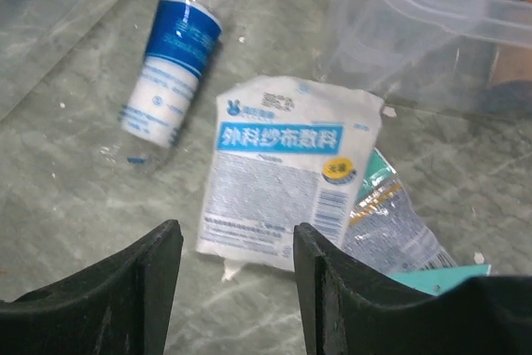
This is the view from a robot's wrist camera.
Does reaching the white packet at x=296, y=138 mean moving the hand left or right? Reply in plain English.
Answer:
Aligning the TCP with the white packet at x=296, y=138 requires a shift to the right.
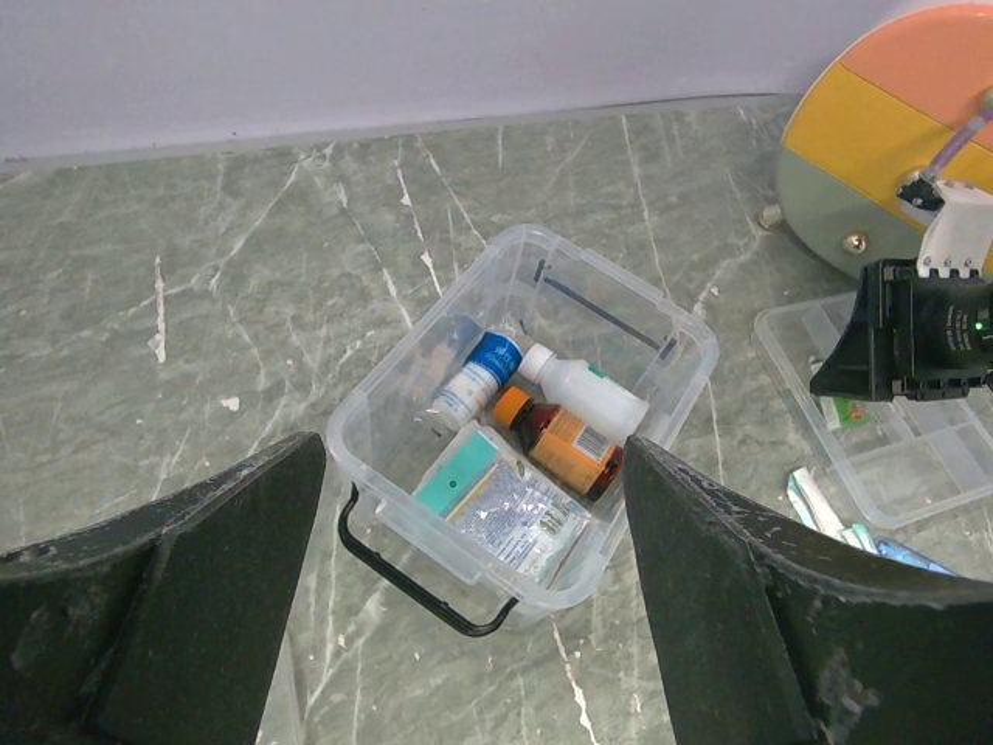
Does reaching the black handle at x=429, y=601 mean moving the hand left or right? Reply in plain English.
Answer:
Aligning the TCP with the black handle at x=429, y=601 requires a shift to the left.
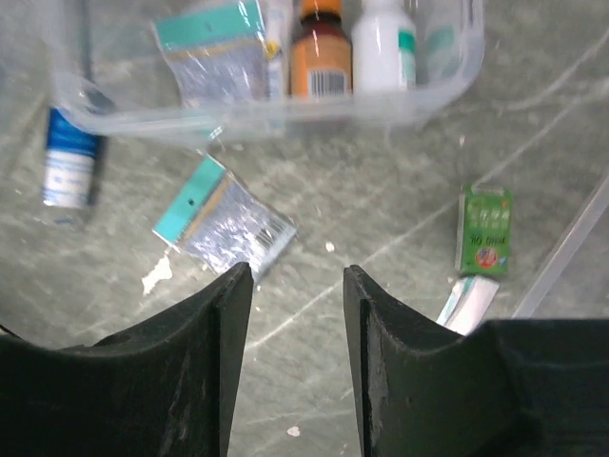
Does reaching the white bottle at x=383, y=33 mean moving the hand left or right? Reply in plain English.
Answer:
Aligning the TCP with the white bottle at x=383, y=33 requires a shift to the right.
